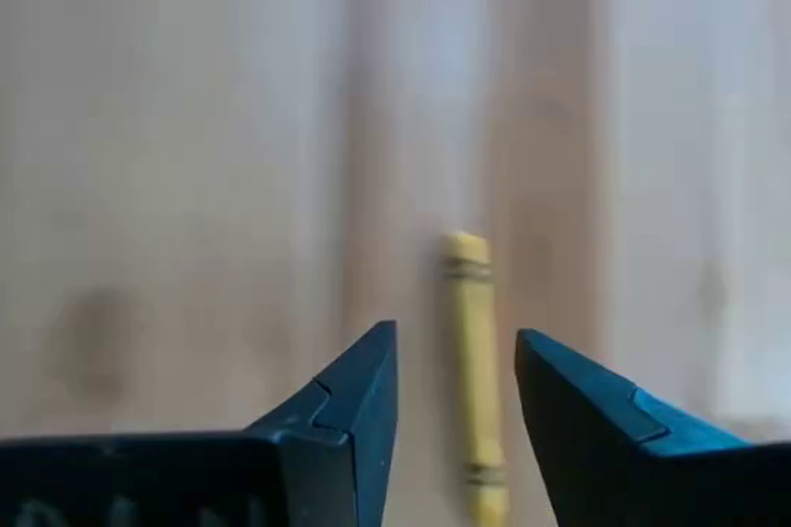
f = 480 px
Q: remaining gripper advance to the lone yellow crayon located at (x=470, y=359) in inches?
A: 1.3
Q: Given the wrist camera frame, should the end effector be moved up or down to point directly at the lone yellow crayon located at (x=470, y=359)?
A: down
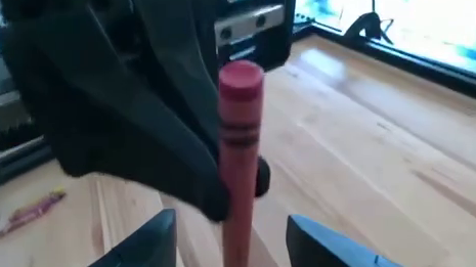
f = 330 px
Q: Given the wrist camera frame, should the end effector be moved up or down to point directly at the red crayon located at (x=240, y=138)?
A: up
